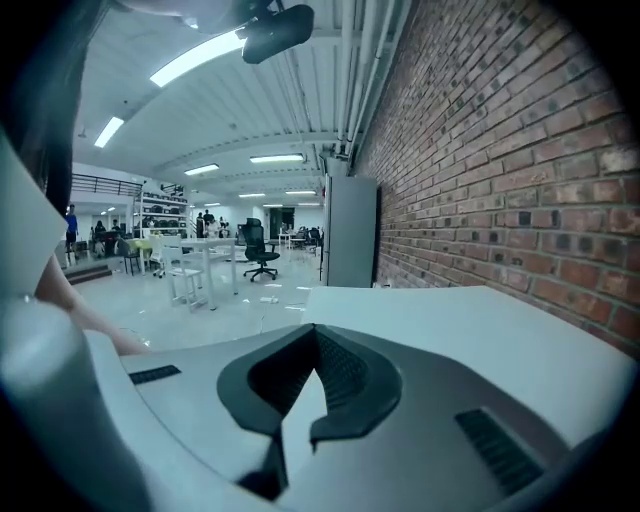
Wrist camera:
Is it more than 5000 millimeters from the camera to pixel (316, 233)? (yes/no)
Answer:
No
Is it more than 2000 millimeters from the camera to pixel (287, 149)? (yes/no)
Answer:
Yes
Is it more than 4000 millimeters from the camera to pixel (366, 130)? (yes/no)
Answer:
No
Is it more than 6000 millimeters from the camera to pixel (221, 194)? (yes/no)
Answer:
No
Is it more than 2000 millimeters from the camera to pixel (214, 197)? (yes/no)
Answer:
Yes
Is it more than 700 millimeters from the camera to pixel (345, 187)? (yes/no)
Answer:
Yes
